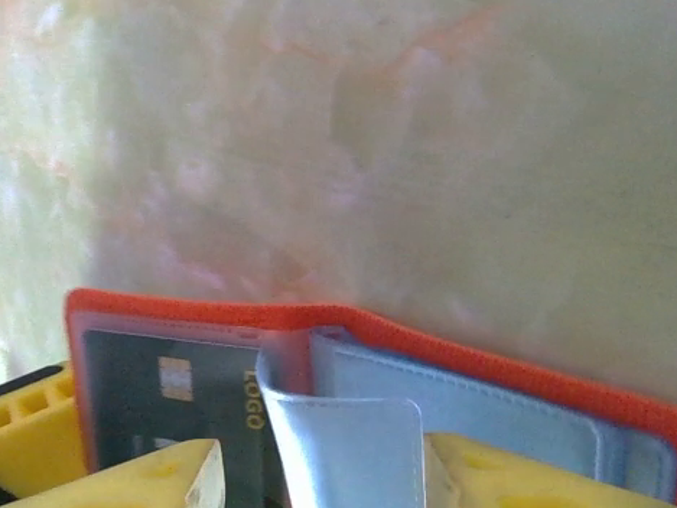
**Not the pixel distance, the real one: how far is the spot at pixel <612, 168> from the spot at pixel <326, 319>?**
6.8 cm

**what depth is the spot at pixel <507, 430> at**
10.4 cm

**If I'm looking through this camera, how far away is the spot at pixel <208, 110>?**
14.9 cm

**Does the spot at pixel <326, 319> fall at a range of less than 7 cm from the camera?**
no

**From this vantage point, how far off is the spot at pixel <598, 274>?**
9.1 cm

